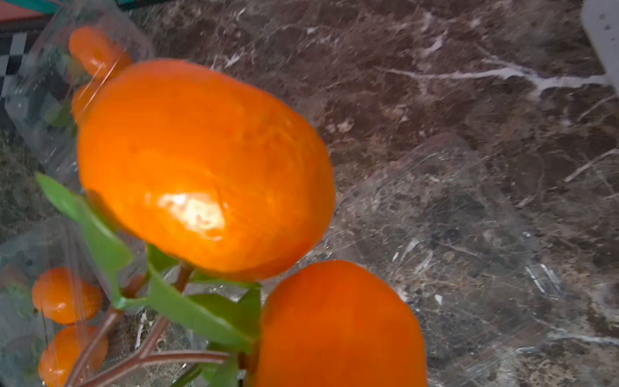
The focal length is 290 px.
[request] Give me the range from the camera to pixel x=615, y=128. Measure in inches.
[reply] 9.4 inches.
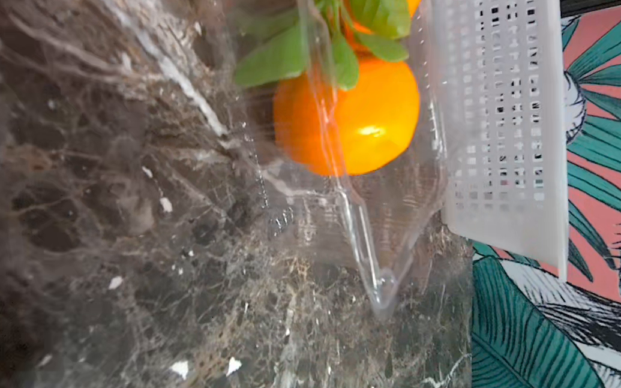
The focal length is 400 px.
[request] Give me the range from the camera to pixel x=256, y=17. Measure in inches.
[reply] 7.1 inches.
